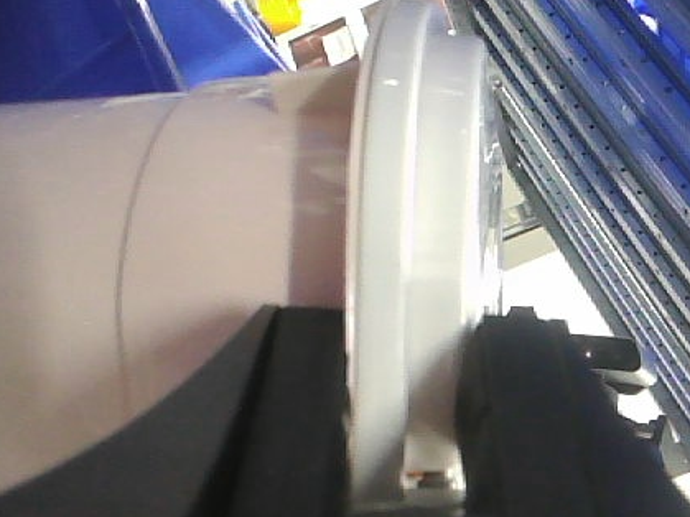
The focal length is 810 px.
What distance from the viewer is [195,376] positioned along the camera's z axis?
0.09 m

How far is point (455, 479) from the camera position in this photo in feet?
0.35

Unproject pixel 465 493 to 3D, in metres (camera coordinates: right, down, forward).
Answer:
(0.014, 0.028, 0.099)

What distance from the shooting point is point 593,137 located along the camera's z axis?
111.9 centimetres

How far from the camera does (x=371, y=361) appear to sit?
0.10 metres

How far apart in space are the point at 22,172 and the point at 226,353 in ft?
0.20

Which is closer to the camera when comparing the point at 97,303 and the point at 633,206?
the point at 97,303

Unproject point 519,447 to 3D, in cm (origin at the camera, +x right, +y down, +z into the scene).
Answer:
(1.8, 1.9, 8.5)

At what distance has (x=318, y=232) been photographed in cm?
12.2

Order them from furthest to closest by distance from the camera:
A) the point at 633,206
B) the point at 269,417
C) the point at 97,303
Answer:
the point at 633,206 > the point at 97,303 > the point at 269,417

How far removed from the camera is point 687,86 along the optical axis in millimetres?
709

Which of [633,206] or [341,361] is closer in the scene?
[341,361]

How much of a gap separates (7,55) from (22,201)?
2.074 ft

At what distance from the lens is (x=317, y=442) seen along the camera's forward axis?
88 mm

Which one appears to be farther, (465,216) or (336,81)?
(336,81)

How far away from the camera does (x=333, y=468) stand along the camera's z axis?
0.09 meters

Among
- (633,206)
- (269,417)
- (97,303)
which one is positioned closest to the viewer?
(269,417)

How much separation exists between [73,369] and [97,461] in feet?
0.17

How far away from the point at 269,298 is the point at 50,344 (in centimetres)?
3.3

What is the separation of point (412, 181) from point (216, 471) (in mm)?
45

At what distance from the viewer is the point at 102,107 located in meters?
0.15

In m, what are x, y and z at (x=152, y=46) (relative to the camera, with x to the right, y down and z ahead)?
(-0.154, -0.170, 0.653)

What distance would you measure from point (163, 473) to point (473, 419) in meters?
0.04
